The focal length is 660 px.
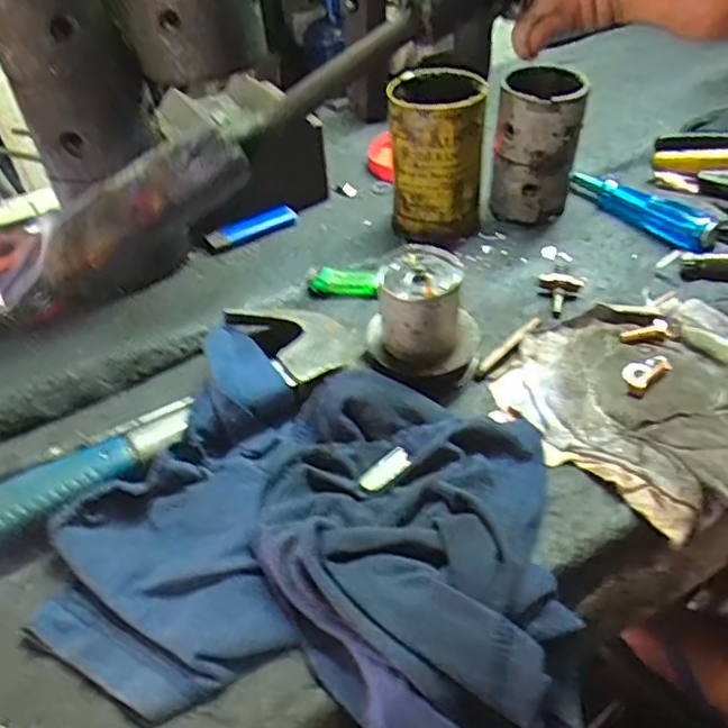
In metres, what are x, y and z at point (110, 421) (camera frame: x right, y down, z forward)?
(-0.166, 0.038, 0.435)

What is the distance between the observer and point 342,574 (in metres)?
0.315

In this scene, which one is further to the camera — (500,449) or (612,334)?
(612,334)

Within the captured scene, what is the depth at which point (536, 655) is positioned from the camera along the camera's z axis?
0.989 feet

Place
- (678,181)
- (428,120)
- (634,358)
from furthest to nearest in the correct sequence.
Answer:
(678,181)
(428,120)
(634,358)

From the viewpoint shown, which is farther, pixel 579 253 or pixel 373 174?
pixel 373 174

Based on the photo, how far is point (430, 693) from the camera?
0.288 m

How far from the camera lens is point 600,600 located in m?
0.354

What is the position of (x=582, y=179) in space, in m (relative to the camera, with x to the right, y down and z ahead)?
(0.200, -0.169, 0.607)

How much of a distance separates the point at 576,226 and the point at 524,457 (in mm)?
266

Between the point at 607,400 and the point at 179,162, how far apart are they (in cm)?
30.2

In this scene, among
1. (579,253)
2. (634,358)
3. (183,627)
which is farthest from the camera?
(579,253)

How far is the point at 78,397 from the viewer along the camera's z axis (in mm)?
475

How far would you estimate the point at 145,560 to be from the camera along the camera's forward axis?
1.154ft

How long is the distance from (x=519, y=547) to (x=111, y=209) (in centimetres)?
24.4

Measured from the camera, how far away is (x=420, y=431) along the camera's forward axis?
39.3 cm

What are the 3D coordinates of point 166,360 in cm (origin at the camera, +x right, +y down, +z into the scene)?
(-14.6, -0.3, 49.0)

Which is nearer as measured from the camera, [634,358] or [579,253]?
[634,358]

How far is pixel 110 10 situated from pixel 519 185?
0.326m

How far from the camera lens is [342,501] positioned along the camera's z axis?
0.363 meters

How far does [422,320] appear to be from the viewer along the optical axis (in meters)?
0.400

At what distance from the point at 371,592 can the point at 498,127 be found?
0.380 meters

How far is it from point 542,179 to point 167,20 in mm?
300
